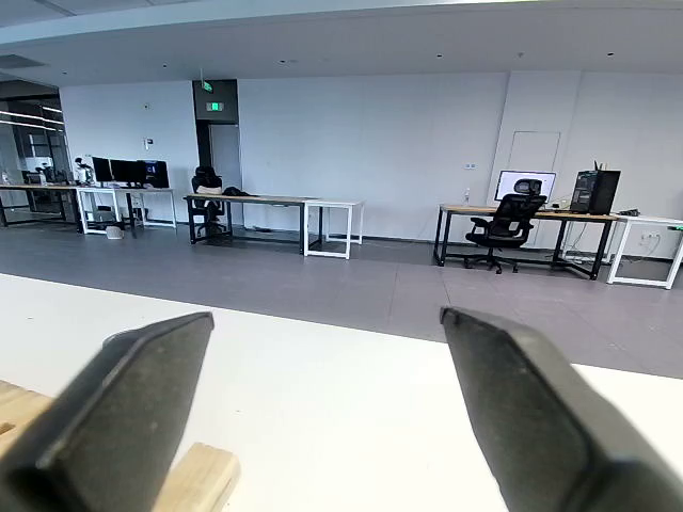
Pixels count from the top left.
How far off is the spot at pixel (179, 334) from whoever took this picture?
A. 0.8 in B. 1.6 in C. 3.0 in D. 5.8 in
C.
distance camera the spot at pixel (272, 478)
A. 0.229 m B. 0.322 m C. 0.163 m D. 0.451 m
A.
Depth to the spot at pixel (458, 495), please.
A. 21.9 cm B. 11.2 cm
A.
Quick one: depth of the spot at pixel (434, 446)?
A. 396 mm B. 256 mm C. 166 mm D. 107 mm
B.
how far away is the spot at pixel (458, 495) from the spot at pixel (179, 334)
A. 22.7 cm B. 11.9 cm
A.
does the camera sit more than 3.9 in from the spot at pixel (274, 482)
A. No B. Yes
B.
